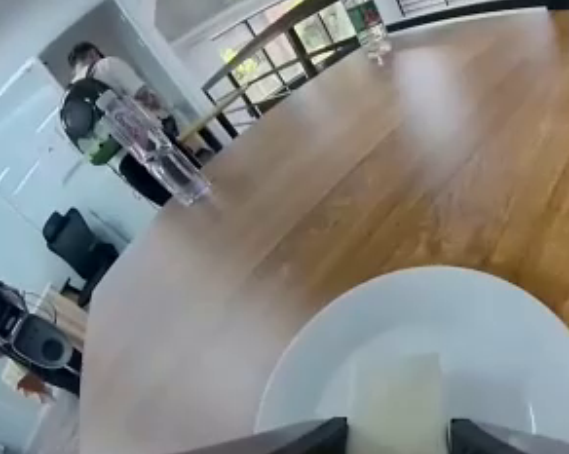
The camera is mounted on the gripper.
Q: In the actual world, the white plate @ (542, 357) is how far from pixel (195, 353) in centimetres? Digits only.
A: 24.5
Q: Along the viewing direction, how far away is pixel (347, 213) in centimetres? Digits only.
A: 22.9
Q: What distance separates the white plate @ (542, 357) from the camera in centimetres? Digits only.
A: 7.0
